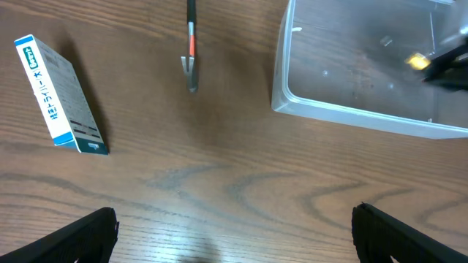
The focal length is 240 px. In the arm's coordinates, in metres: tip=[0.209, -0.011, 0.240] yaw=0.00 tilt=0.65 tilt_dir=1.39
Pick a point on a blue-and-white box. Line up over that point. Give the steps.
Blue-and-white box: at (75, 134)
Where the gripper would land: (210, 187)
Gap right in the picture: about -0.154 m
Gap up in the picture: about 0.059 m
Picture right, in the arm's axes = (cos(yaw), sin(yaw)) = (cos(0.00), sin(0.00)) = (1.000, 0.000)
Picture up, in the arm's axes = (-sin(yaw), cos(yaw)) = (0.000, 1.000)
Move = gap right * picture right + gap up * picture up = -0.154 * (1.000, 0.000) + 0.059 * (0.000, 1.000) = (-0.154, 0.059) m
New position = tip + move = (0.209, -0.011) + (-0.154, 0.059) = (0.055, 0.048) m
Distance to move = sqrt((-0.154)^2 + 0.059^2) = 0.165 m
Lined up to begin with (within 0.02 m)? 0.165 >= 0.02, so no
